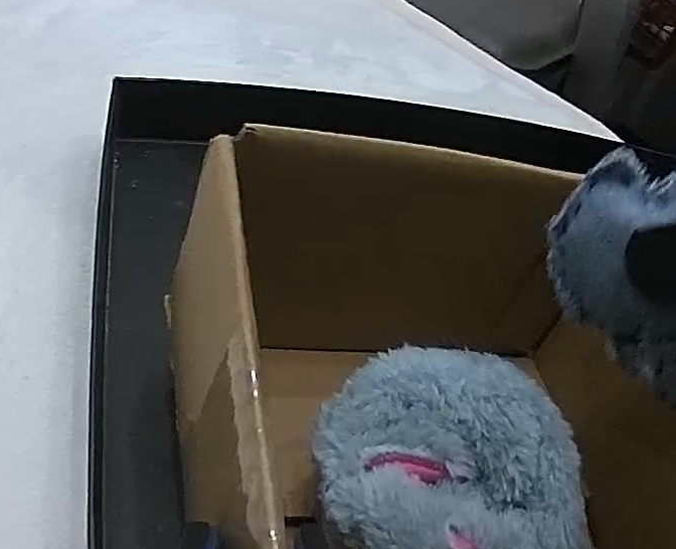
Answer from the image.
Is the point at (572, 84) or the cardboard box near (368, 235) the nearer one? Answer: cardboard box near (368, 235)
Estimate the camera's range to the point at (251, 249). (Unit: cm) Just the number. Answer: 23.9
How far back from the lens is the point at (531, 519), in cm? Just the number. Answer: 18.8
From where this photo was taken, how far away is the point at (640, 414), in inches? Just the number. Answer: 9.5
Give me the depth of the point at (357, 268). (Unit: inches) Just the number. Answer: 10.0
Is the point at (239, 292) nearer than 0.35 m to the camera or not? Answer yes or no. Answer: Yes
